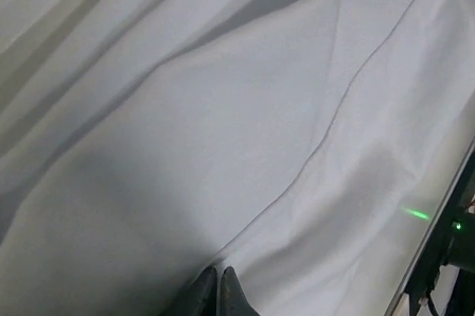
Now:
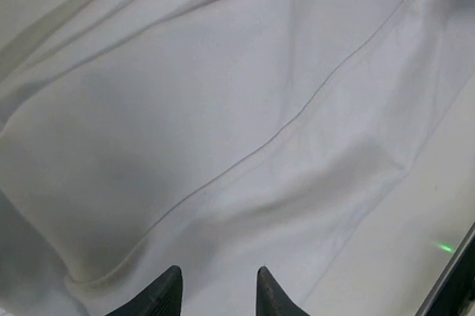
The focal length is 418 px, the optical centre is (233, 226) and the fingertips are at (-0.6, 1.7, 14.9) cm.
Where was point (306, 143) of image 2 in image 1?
[324, 167]
